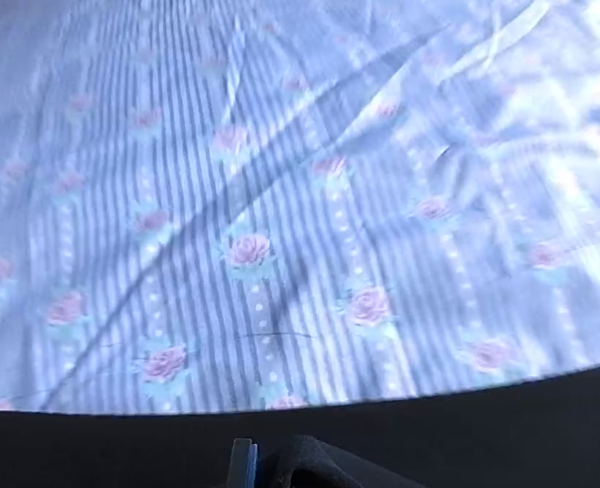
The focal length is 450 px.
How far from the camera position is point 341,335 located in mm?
203

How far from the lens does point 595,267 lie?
220 mm

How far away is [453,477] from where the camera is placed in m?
0.16

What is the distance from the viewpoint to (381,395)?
18.7cm

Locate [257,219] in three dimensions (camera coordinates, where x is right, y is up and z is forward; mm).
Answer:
(-23, 13, 241)

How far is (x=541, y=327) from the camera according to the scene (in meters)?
0.20

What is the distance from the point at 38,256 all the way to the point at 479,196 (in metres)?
0.26

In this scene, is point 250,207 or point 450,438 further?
point 250,207

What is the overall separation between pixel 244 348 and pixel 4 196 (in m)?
0.21

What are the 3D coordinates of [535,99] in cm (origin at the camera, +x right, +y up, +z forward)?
(17.8, 11.7, 30.0)

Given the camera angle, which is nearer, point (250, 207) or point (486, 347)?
point (486, 347)

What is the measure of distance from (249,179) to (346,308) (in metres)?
0.10

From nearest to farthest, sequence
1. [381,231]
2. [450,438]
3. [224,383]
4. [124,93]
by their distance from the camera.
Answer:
[450,438]
[224,383]
[381,231]
[124,93]

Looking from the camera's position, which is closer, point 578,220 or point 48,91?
point 578,220

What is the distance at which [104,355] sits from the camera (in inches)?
7.92

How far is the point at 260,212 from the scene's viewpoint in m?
0.24

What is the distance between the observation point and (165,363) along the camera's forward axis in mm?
199

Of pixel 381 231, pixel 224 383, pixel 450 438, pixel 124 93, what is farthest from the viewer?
pixel 124 93

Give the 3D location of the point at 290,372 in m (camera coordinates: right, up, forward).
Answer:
(-0.004, -0.057, 0.194)

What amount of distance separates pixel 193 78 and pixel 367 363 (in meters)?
0.24

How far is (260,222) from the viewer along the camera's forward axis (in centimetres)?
24.0

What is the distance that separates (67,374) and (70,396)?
1.2 cm

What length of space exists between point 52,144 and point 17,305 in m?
0.13
